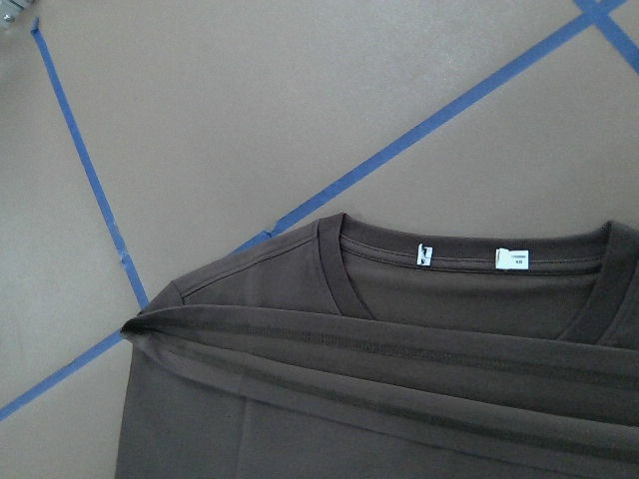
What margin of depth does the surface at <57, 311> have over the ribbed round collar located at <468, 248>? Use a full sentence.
Depth-wise, the surface at <57, 311> exceeds the ribbed round collar located at <468, 248> by 119 mm.
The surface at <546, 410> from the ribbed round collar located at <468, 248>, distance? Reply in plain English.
Straight-line distance, the surface at <546, 410> to the ribbed round collar located at <468, 248>: 106 mm.
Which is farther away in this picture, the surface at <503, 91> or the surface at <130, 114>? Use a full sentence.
Ranking the surface at <503, 91> and the surface at <130, 114> by depth, the farther comes out as the surface at <130, 114>.
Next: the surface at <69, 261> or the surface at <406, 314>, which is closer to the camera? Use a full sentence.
Of the surface at <69, 261> and the surface at <406, 314>, the one in front from the camera's view is the surface at <406, 314>.
